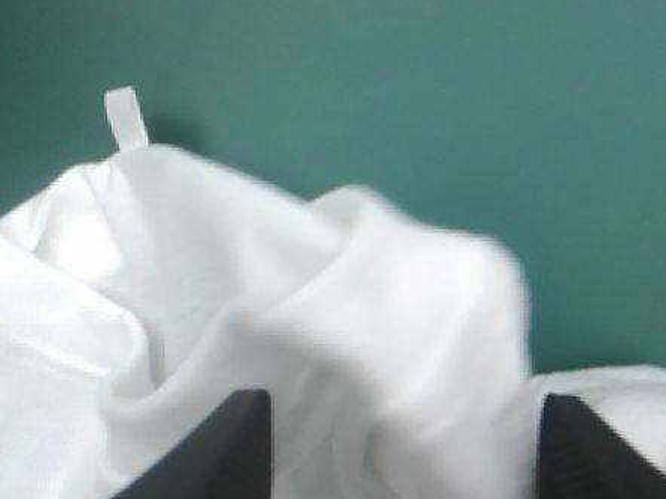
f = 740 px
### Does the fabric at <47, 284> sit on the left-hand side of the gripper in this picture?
yes

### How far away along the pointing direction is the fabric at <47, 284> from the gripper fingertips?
approximately 6.0 centimeters

